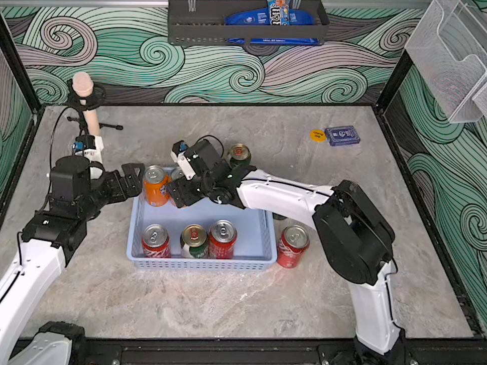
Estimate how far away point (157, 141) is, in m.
1.15
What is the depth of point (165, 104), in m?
1.28
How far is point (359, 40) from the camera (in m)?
1.10
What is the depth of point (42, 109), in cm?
125.7
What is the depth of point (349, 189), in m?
0.55
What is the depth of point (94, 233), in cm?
94.4
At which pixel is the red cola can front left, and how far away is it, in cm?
(155, 238), 80.9 cm
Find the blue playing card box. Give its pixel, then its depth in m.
(346, 134), 1.133 m
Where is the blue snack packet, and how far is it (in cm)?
(279, 10), 91.9 cm
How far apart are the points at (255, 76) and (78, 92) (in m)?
0.58
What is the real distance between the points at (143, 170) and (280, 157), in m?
0.49
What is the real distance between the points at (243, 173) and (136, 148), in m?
0.49
